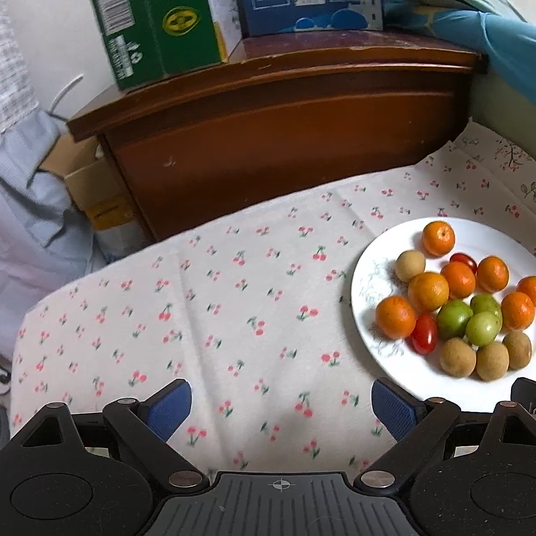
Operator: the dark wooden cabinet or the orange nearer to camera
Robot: The orange, I think.
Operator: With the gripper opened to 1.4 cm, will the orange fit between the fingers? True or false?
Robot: false
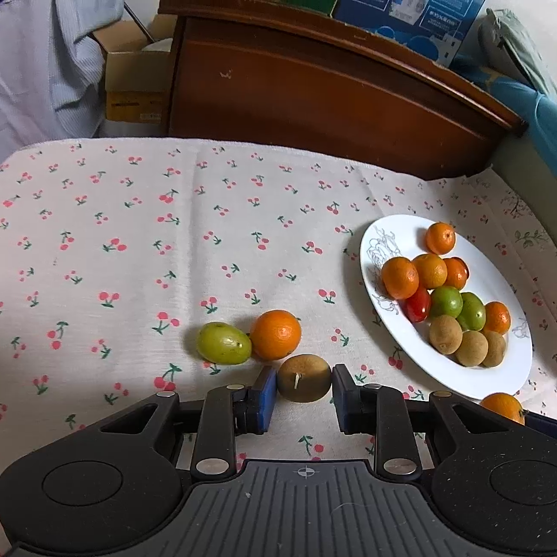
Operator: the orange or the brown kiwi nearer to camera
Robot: The brown kiwi, I think.
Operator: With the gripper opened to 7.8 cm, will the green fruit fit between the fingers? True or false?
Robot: true
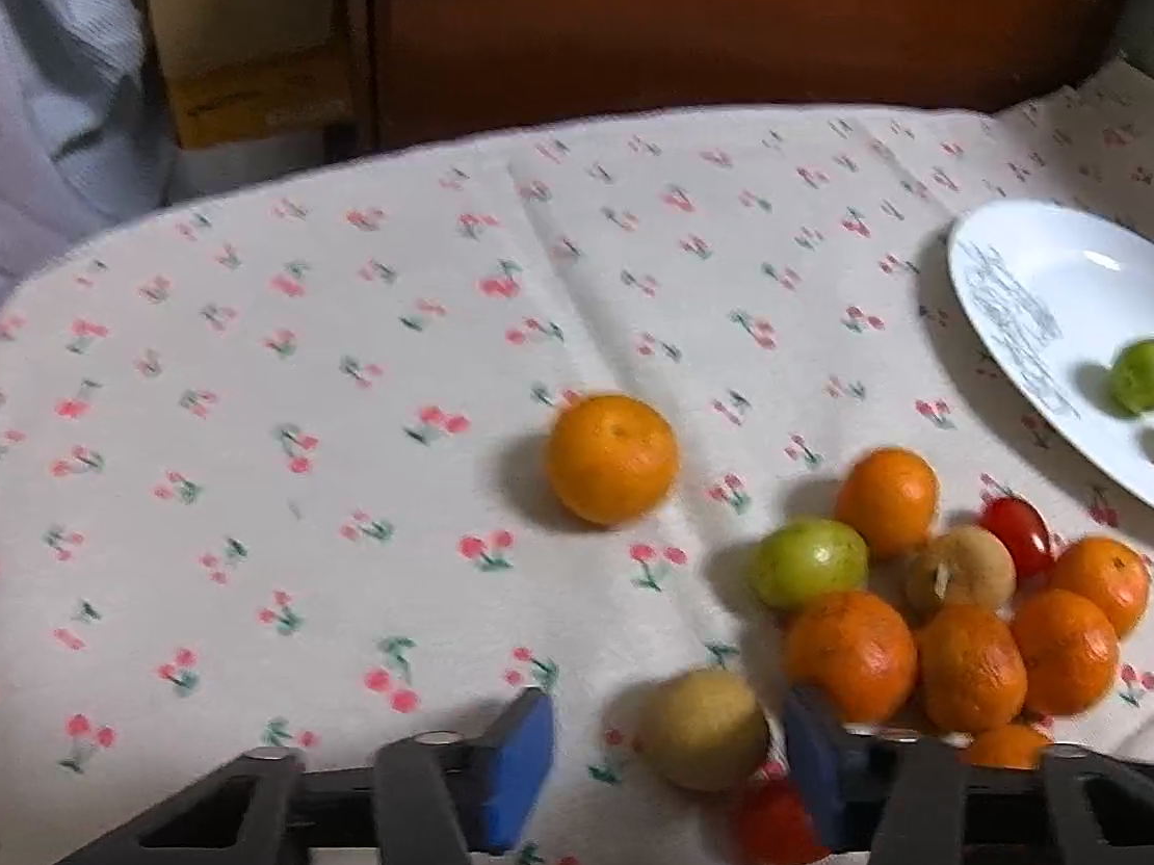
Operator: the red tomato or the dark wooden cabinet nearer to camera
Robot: The red tomato, I think.
